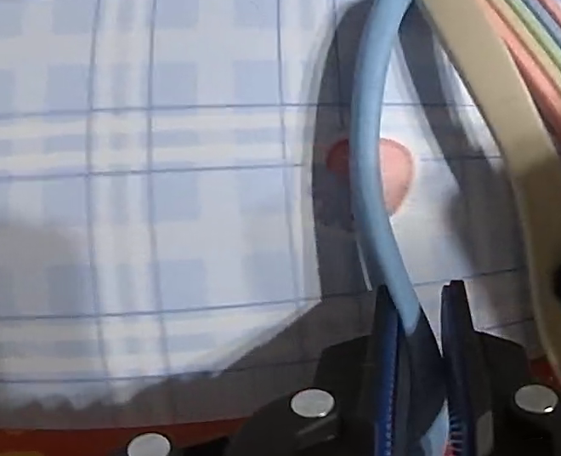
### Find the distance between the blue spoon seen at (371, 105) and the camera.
12.6 centimetres

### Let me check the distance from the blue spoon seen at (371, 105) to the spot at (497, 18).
5.8 centimetres

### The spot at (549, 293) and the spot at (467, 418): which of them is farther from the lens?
the spot at (549, 293)

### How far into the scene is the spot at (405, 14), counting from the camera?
14.3 centimetres

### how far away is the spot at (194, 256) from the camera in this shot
13.0 centimetres

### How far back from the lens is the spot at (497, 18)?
14.3 centimetres

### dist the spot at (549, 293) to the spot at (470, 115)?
5.8 centimetres

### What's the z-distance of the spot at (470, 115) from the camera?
14.5 centimetres

